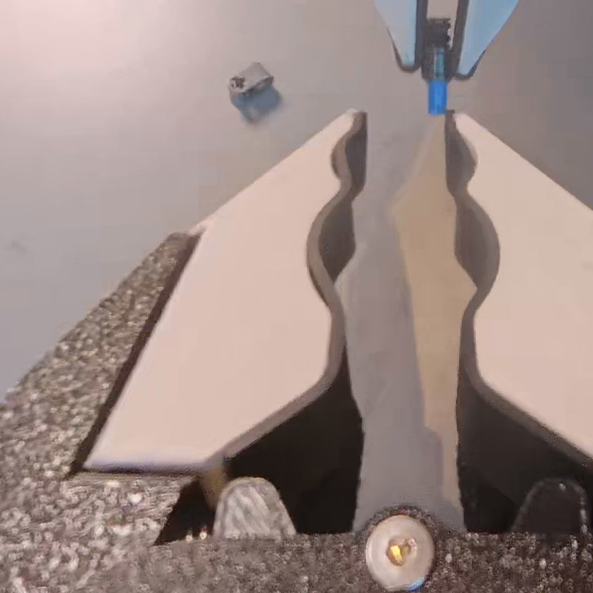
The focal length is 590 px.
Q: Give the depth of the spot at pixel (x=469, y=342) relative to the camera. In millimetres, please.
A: Along the camera's viewing axis, the spot at pixel (x=469, y=342) is 77 millimetres out.
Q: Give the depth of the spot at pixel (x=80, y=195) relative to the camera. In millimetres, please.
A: Along the camera's viewing axis, the spot at pixel (x=80, y=195) is 196 millimetres out.
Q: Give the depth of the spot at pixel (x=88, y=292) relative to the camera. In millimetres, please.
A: Along the camera's viewing axis, the spot at pixel (x=88, y=292) is 189 millimetres out.
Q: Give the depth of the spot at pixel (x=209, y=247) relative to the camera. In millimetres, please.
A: Along the camera's viewing axis, the spot at pixel (x=209, y=247) is 98 millimetres out.
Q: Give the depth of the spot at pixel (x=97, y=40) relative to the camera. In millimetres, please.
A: Along the camera's viewing axis, the spot at pixel (x=97, y=40) is 209 millimetres out.
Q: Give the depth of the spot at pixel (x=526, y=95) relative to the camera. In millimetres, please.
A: Along the camera's viewing axis, the spot at pixel (x=526, y=95) is 200 millimetres out.
